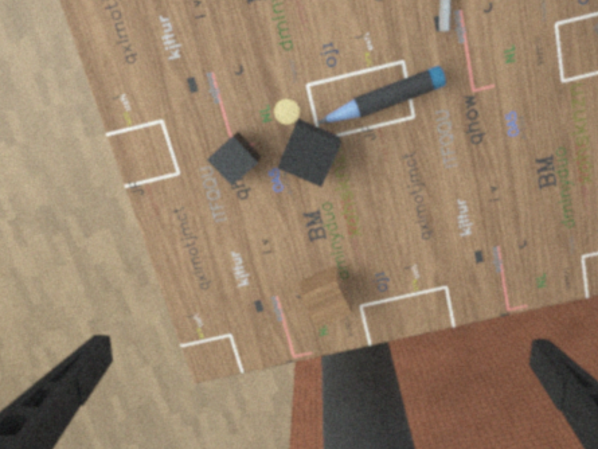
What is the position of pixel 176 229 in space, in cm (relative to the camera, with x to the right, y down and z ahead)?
(-9.5, 0.3, 42.3)

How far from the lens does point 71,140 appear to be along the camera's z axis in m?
1.065

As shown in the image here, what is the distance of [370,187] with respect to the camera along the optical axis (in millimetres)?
408

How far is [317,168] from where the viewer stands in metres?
0.370

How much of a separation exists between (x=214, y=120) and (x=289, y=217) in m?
0.093

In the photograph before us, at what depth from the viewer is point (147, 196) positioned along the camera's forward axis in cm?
41.6

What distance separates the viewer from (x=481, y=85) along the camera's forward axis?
1.252ft

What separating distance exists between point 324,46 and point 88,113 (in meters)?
0.800

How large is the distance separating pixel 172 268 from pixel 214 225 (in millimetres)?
50

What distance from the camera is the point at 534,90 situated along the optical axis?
382 mm

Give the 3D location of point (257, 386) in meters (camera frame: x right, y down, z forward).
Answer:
(-0.093, 0.364, 1.227)

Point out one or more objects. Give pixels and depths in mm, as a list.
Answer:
- coin (286, 112): 390 mm
- cube (325, 297): 404 mm
- block (309, 152): 367 mm
- marker (390, 96): 371 mm

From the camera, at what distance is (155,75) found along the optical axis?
0.387 metres

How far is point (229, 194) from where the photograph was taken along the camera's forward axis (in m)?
0.413
